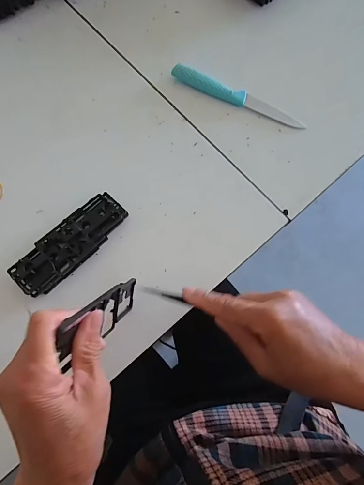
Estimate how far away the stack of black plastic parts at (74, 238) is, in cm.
32.0
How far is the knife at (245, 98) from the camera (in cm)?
38.9
